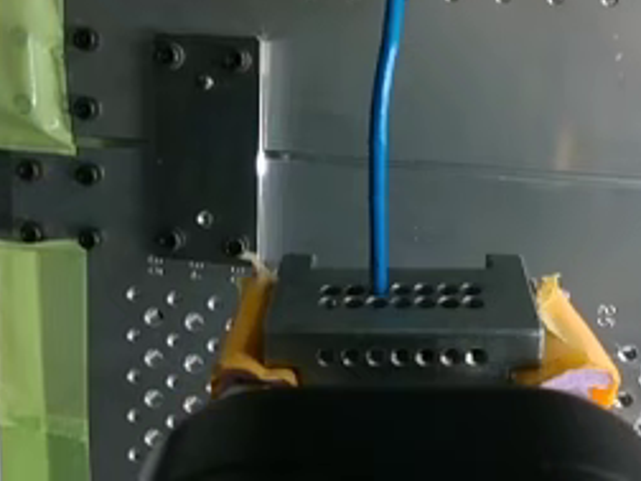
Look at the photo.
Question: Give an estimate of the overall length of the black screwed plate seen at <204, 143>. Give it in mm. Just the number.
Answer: 96

